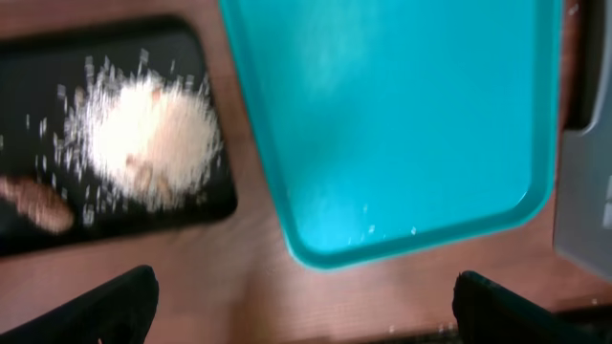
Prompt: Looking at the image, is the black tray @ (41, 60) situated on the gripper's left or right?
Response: For the black tray @ (41, 60), it's left.

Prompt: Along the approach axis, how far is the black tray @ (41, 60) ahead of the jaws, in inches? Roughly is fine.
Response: 9 in ahead.

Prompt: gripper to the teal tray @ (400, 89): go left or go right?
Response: Should be right.

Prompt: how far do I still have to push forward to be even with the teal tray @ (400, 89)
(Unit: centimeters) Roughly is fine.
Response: Around 25 cm to go.

